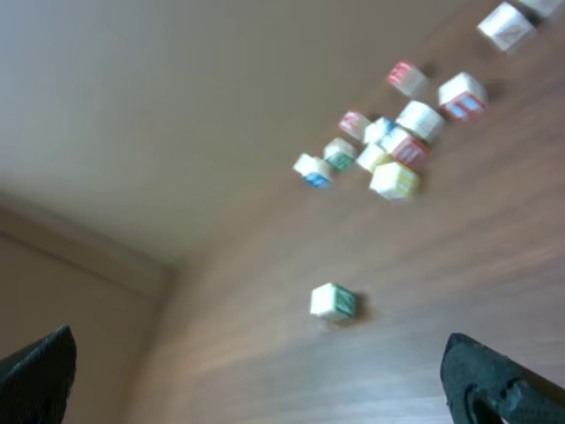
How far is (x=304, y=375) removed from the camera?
0.423m

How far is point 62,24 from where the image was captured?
0.583m

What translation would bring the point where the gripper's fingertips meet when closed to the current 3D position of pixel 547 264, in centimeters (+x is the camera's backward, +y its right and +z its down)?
(-18.1, 19.1, 0.2)

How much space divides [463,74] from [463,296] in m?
0.230

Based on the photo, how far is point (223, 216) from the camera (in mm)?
912

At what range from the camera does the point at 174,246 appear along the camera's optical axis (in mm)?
1045

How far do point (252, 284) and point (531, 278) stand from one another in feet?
1.403

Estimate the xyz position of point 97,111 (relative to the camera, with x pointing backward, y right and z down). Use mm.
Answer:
(-712, -358, -194)

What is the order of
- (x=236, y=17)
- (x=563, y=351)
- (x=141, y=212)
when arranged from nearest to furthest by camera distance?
(x=563, y=351) → (x=236, y=17) → (x=141, y=212)

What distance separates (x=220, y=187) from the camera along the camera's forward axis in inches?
33.21

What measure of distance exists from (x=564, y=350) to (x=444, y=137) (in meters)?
0.247

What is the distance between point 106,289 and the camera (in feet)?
3.315

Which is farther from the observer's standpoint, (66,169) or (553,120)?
(66,169)

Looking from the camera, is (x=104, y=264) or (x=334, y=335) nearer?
(x=334, y=335)

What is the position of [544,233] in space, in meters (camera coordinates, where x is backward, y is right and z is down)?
(-0.288, 0.190, 0.016)

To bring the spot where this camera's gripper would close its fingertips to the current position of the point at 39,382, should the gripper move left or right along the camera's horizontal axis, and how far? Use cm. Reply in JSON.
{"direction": "left", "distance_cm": 4.5}

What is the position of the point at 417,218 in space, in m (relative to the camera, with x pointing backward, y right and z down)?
(-0.400, 0.137, 0.007)

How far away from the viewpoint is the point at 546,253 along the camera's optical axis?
11.03 inches

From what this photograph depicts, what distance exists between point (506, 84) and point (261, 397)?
43.7 cm

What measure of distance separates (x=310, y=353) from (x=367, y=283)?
0.105 m

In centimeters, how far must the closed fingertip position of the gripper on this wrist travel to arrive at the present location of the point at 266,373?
42.3

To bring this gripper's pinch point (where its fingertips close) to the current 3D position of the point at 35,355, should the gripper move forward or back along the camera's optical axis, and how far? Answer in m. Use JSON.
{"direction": "back", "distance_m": 0.019}

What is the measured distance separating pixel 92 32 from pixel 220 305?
0.509 metres

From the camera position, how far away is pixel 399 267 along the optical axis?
386mm

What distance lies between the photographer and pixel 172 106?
68.8 centimetres

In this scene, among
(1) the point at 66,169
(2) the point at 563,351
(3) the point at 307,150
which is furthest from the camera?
(1) the point at 66,169

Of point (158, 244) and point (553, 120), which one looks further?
point (158, 244)
